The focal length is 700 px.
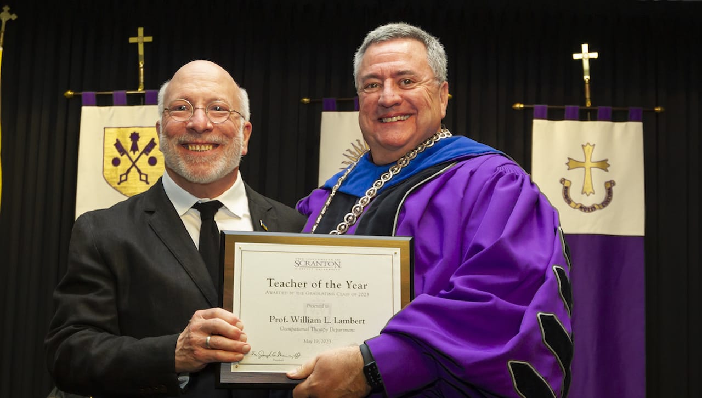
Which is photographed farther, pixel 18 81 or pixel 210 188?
pixel 18 81

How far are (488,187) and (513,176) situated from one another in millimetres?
76

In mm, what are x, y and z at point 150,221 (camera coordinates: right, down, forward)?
(-615, 68, 2139)

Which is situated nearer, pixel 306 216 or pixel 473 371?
pixel 473 371

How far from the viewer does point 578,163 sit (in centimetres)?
509

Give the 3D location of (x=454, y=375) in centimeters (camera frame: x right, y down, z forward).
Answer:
(25, 42, 166)

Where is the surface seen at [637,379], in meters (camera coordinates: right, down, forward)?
(2.09, 1.32, 5.09)

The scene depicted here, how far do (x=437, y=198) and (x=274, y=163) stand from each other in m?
3.56

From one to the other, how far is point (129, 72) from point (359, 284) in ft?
13.8

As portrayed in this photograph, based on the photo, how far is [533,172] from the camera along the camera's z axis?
16.6ft

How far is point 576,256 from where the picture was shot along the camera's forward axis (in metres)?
5.10

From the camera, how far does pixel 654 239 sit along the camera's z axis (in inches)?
213

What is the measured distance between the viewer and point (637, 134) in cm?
515

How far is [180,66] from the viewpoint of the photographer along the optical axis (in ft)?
17.4

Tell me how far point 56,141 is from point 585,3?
13.8ft

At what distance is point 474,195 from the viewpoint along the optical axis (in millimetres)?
1888

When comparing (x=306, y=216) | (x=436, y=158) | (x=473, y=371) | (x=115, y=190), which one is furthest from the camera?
(x=115, y=190)

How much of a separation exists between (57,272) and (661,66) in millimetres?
4948

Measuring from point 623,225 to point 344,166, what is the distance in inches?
81.9

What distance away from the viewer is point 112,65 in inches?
213

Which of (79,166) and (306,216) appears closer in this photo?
(306,216)

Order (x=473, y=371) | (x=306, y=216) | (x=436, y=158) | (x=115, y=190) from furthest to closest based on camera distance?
(x=115, y=190) > (x=306, y=216) > (x=436, y=158) > (x=473, y=371)

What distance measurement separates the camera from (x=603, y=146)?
202 inches
